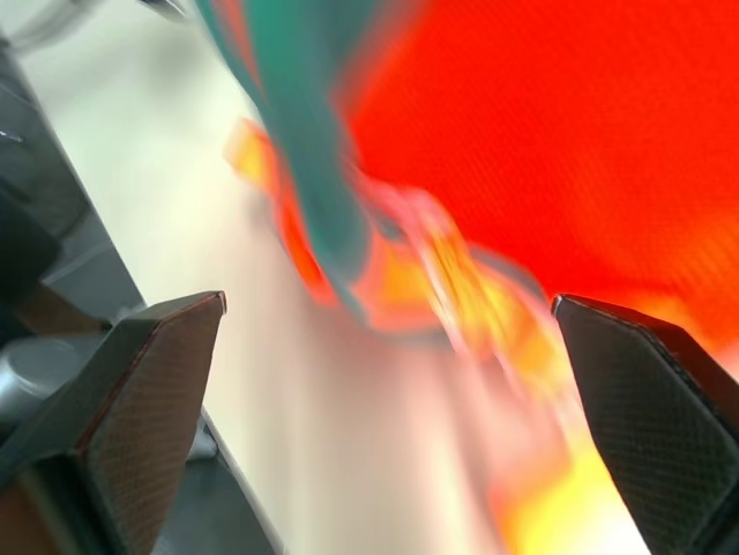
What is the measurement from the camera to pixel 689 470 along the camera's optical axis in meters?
0.062

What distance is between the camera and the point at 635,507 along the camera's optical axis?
0.245 ft

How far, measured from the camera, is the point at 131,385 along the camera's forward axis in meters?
0.063

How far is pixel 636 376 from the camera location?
72 mm

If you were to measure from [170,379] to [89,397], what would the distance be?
1.5 cm

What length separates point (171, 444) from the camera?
7.4 centimetres

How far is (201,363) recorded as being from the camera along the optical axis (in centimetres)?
8.9

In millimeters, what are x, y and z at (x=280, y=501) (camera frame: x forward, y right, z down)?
(196, -36, 97)

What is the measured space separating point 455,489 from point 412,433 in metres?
0.027

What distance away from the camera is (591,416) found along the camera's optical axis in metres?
0.089

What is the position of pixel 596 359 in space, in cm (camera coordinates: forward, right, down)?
(8.6, 4.4, 1.6)

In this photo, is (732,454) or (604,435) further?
(604,435)

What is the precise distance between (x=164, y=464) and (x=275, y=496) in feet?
0.464

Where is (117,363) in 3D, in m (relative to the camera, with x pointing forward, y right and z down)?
(0.065, -0.036, 0.012)

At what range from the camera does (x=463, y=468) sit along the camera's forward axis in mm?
178

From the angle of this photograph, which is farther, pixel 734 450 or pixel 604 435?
pixel 604 435

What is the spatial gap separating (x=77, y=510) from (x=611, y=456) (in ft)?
0.278

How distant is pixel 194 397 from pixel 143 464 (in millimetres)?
20

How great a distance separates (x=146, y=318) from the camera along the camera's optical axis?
0.255 feet
